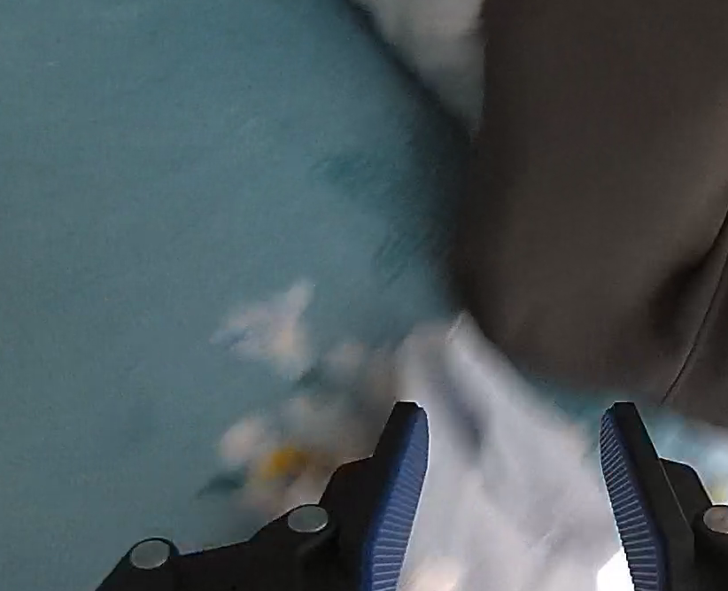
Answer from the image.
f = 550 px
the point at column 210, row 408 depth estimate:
17 centimetres
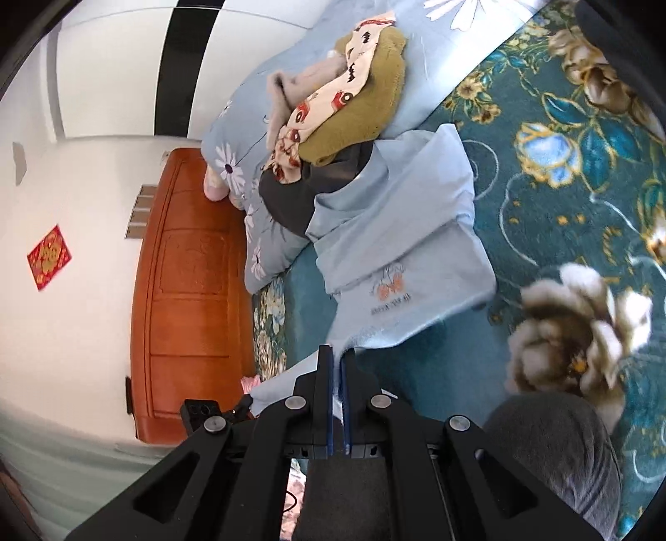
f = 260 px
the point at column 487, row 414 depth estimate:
22 centimetres
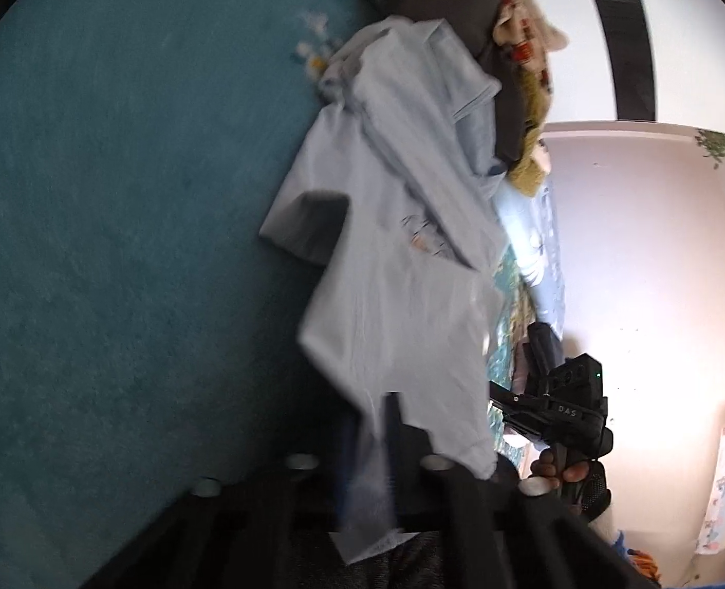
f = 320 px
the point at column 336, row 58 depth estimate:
20 centimetres
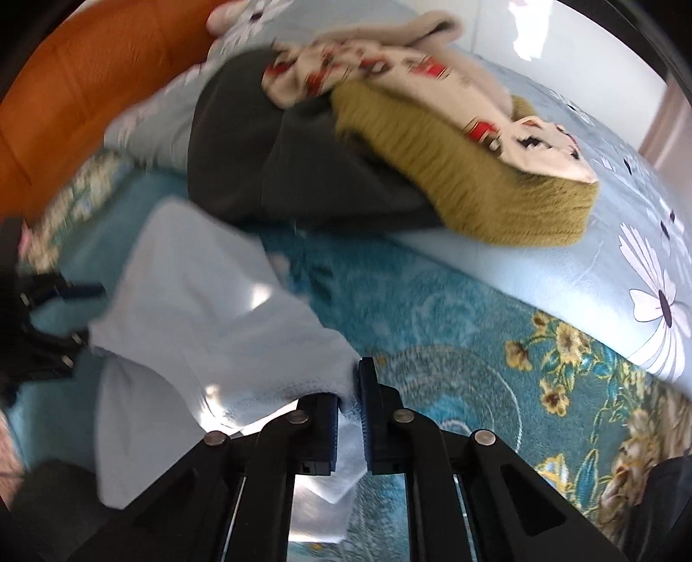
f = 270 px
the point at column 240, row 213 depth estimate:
22 centimetres
